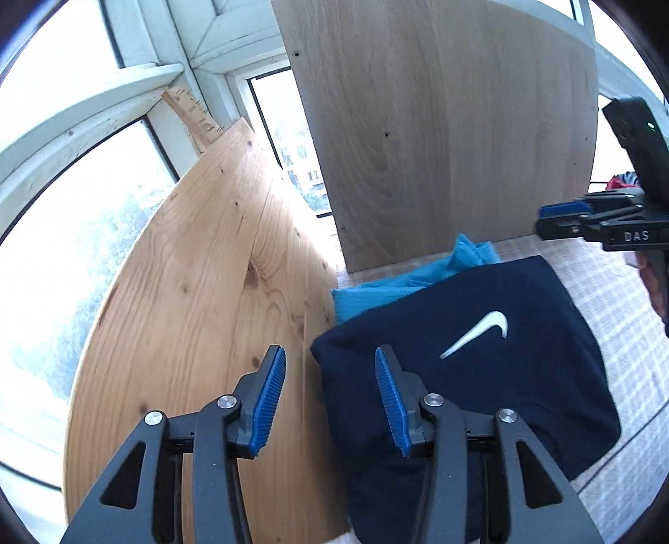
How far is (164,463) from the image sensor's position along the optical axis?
1.73 inches

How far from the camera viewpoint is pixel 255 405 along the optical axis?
0.234ft

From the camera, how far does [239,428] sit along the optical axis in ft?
0.204

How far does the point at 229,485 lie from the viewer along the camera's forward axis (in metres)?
0.040

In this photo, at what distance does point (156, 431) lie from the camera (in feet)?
0.168

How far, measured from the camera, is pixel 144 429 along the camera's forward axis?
51mm

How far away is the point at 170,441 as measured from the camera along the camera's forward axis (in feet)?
0.177

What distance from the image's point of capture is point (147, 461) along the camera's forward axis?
0.133 feet

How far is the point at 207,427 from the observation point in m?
0.057
